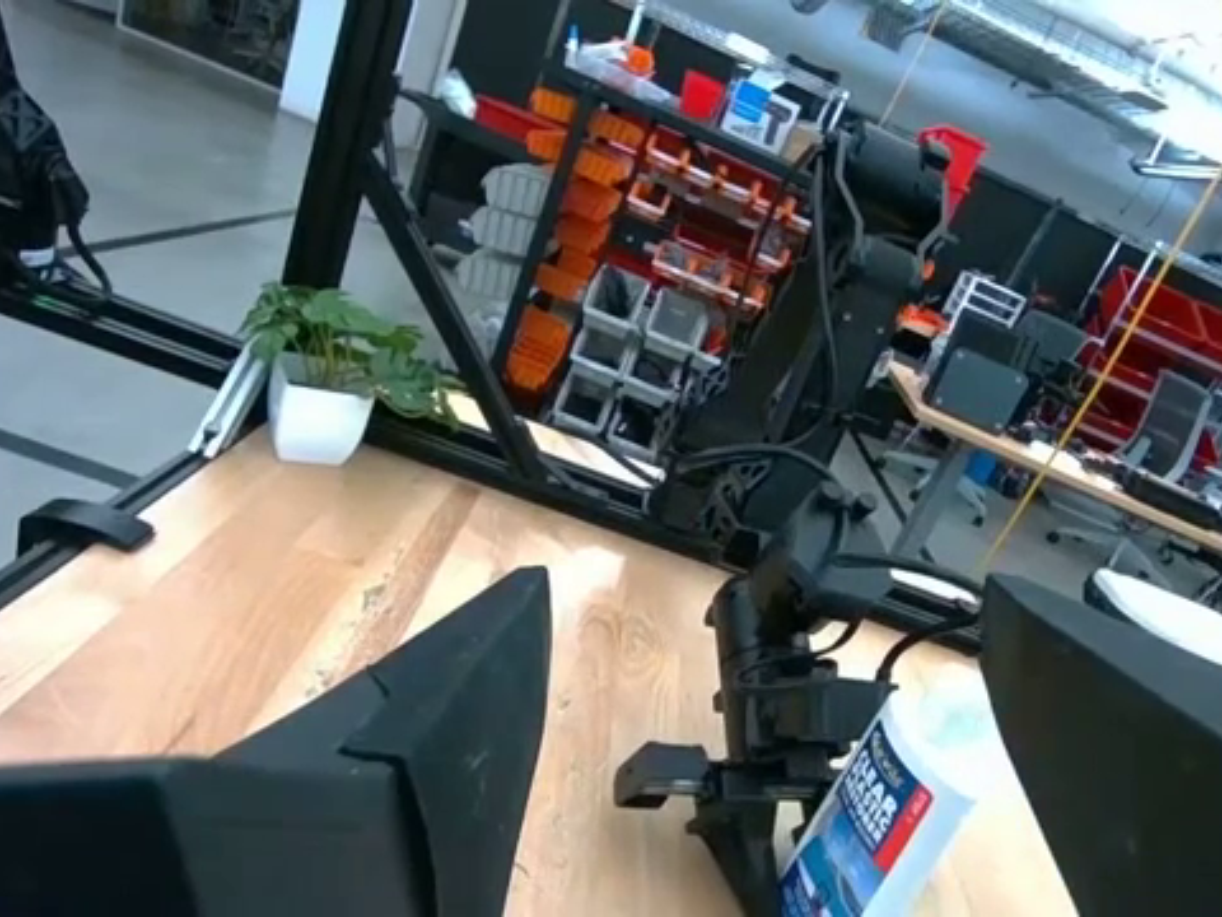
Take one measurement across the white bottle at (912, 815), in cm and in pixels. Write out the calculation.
Physical size ≈ 5.9 cm
Edges: (843, 770), (950, 840)
Size in the image = sqrt((950 - 843)^2 + (840 - 770)^2) = 128 px
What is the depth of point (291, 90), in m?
5.205
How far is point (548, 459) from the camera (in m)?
0.787
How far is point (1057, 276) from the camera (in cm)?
514.8
